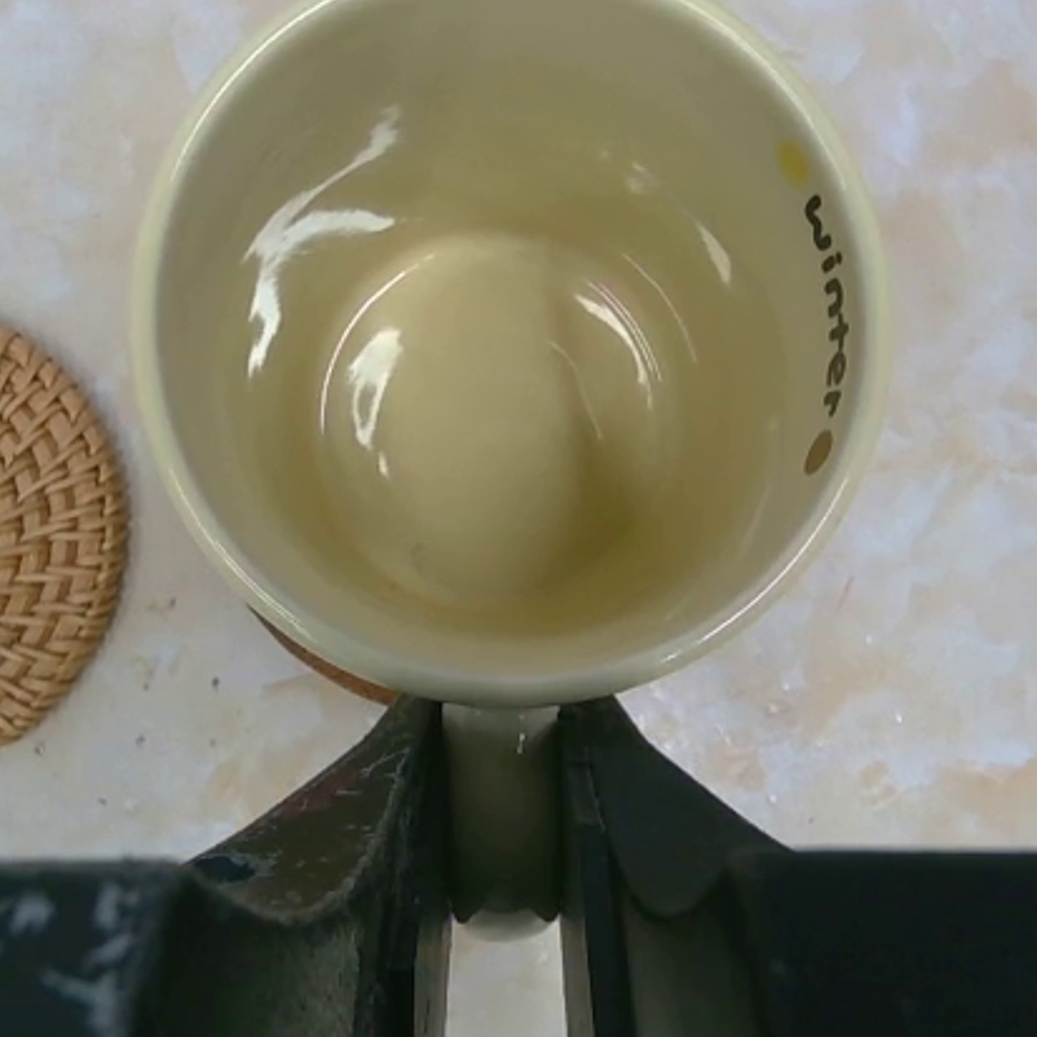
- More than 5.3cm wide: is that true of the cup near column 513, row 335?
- Yes.
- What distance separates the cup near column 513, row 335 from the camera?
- Approx. 13.7cm.
